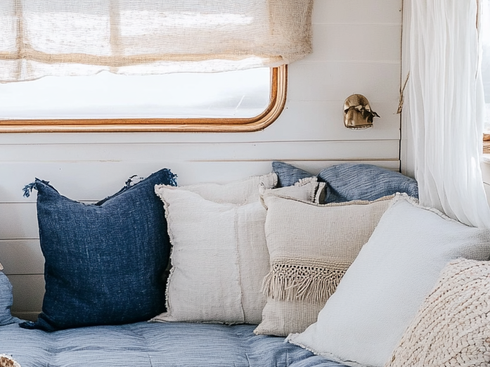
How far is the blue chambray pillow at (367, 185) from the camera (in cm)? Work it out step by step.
Opposite edges: (326, 183), (415, 179)
Actual size ≈ 34.7 cm
Apparent size = √((415 - 326)² + (183 - 179)²) = 89 px
Focal length ≈ 850 px
Depth = focal length × actual size / apparent size = 850 × 34.7 / 89 = 331.4 cm
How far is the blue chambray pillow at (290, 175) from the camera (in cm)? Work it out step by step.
Opposite edges: (273, 161), (312, 176)
Actual size ≈ 17.2 cm
Apparent size = √((312 - 273)² + (176 - 161)²) = 42 px
Depth = focal length × actual size / apparent size = 850 × 17.2 / 42 = 348.1 cm
